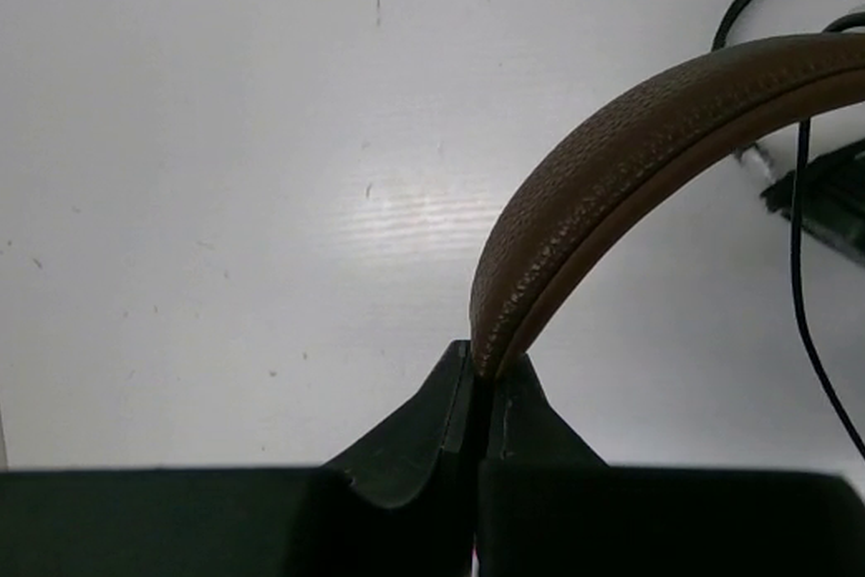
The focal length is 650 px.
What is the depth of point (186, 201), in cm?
40.6
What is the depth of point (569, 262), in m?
0.108
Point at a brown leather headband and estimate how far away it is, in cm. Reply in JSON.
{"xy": [713, 105], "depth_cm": 10.3}
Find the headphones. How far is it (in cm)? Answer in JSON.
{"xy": [860, 213], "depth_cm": 28.0}
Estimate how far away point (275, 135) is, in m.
0.391
